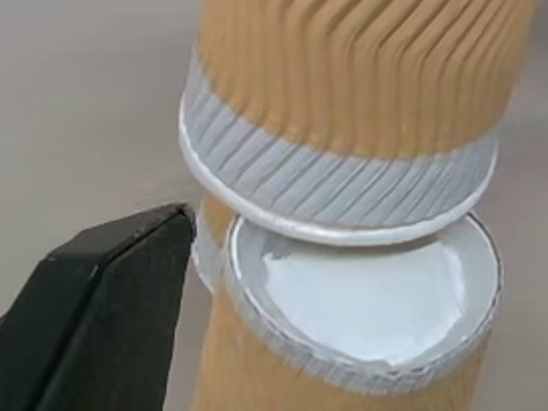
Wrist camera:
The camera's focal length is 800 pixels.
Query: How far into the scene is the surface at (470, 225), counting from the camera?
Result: Close to 16.0 cm.
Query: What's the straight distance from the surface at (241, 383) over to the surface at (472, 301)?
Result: It's about 4.6 cm.
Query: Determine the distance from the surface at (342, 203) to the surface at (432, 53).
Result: ~3.1 cm
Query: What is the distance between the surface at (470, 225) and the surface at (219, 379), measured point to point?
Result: Around 5.9 cm.
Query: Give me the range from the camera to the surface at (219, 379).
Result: 15.7 cm from the camera.
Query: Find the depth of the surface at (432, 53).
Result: Maybe 12.2 cm.
